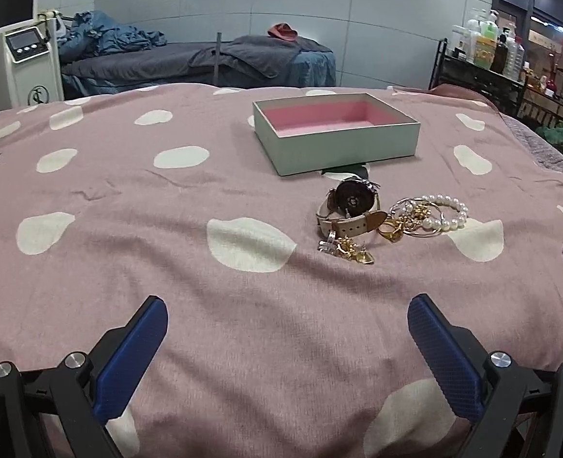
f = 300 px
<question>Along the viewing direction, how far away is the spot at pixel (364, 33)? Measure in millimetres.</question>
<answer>1262 millimetres</answer>
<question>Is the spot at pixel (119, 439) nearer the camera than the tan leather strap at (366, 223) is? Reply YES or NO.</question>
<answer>YES</answer>
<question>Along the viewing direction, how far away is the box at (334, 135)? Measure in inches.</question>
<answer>12.7 inches</answer>
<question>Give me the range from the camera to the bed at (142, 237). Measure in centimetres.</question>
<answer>22.0 centimetres</answer>
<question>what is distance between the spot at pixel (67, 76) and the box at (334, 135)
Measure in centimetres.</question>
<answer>183.3 centimetres</answer>
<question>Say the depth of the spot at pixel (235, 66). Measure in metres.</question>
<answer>0.924 metres</answer>
